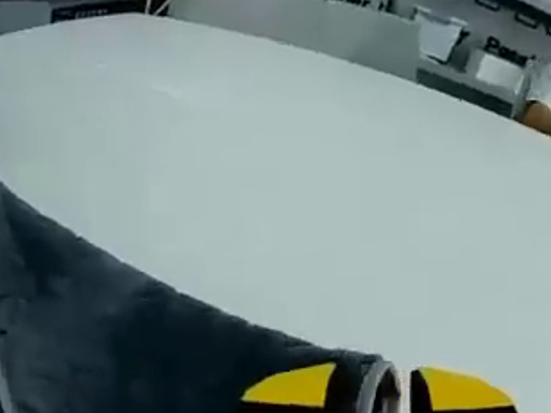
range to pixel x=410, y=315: 9.5 inches
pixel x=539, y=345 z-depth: 8.6 inches
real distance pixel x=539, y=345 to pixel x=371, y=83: 28.7 inches
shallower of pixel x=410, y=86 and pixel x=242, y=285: pixel x=242, y=285
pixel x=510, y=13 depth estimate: 74.6 inches
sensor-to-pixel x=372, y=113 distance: 24.3 inches
